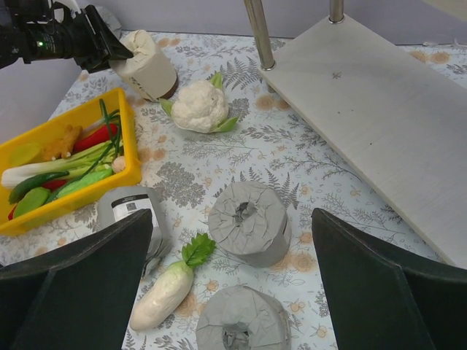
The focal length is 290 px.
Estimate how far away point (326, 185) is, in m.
0.48
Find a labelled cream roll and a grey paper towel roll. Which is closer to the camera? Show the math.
Labelled cream roll: at (149, 73), depth ~ 62.3 cm
Grey paper towel roll: at (249, 225), depth ~ 37.5 cm
Comparison: 37.5 < 62.3
Answer: grey paper towel roll
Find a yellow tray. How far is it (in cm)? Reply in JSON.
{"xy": [85, 114], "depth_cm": 68.3}
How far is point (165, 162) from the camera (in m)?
0.61
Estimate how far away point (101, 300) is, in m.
0.09
